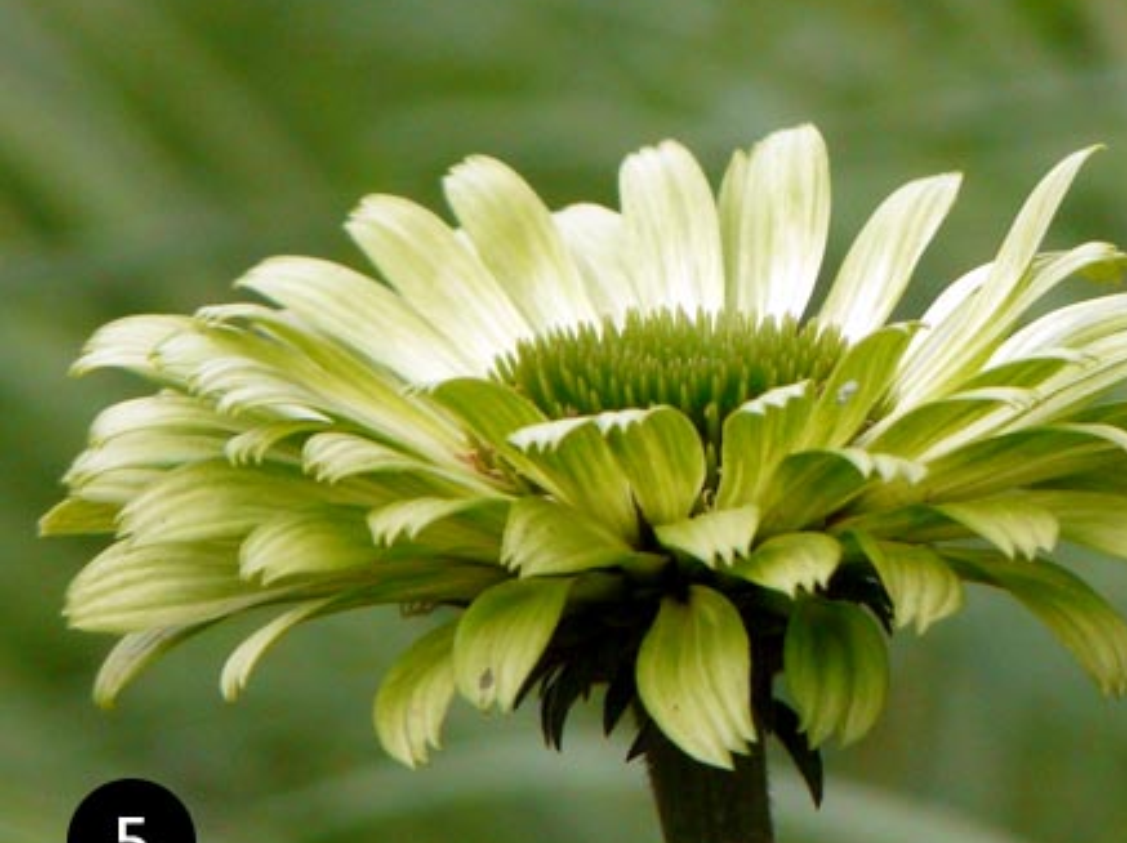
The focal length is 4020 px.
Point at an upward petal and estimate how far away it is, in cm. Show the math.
Location: (774, 222)
Endpoints: (762, 315), (790, 130)
Size in the image = sqrt((790 - 762)**2 + (315 - 130)**2) = 187 px
Actual size ~ 1.6 cm
Distance from the camera = focal length * actual size / size in the image = 4020 * 1.6 / 187 = 34.4 cm
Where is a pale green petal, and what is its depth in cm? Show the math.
Location: (303, 380)
Endpoints: (174, 336), (465, 439)
Size in the image = sqrt((465 - 174)**2 + (439 - 336)**2) = 309 px
Actual size ~ 2.3 cm
Distance from the camera = focal length * actual size / size in the image = 4020 * 2.3 / 309 = 29.9 cm
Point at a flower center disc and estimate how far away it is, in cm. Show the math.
Location: (669, 364)
Endpoints: (496, 375), (844, 349)
Size in the image = sqrt((844 - 496)**2 + (375 - 349)**2) = 349 px
Actual size ~ 2.8 cm
Distance from the camera = focal length * actual size / size in the image = 4020 * 2.8 / 349 = 32.3 cm
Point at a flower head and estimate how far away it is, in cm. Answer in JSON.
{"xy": [651, 447], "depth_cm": 28.5}
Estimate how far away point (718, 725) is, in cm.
26.9
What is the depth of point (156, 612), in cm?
28.6
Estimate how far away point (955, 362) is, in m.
0.307
